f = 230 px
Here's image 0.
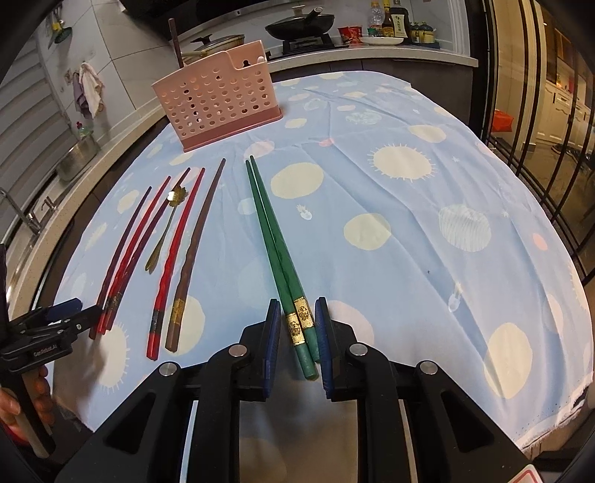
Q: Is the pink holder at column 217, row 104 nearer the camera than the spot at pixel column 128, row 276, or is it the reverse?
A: spot at pixel column 128, row 276
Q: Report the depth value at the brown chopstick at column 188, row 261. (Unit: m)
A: 0.182
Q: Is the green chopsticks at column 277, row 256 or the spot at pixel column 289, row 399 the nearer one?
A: spot at pixel column 289, row 399
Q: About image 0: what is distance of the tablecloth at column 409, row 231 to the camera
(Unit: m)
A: 0.153
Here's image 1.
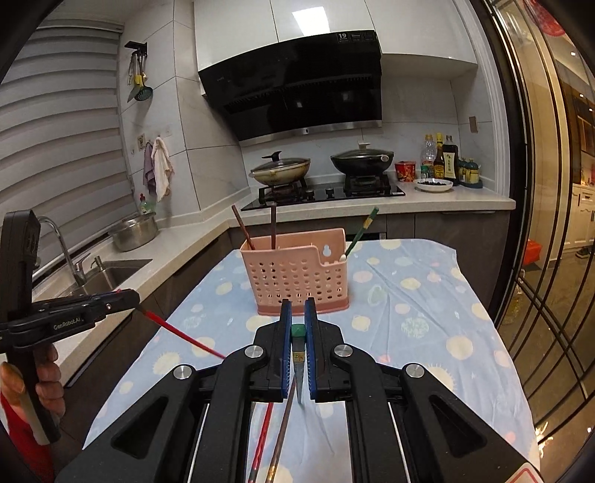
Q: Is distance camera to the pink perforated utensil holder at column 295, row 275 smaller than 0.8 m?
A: yes
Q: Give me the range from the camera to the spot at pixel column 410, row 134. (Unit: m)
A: 1.172
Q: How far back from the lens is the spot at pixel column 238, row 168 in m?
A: 1.406
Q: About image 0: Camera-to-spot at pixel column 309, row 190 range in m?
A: 0.202
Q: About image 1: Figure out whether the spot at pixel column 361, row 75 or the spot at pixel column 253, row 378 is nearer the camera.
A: spot at pixel column 253, row 378
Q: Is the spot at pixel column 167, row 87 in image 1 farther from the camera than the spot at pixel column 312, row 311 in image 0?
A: yes
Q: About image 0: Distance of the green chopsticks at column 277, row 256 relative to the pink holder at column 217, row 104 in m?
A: 0.296
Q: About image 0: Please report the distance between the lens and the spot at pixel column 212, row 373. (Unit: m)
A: 0.062
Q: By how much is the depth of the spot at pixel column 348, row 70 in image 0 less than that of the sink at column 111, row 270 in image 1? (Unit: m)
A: 0.111
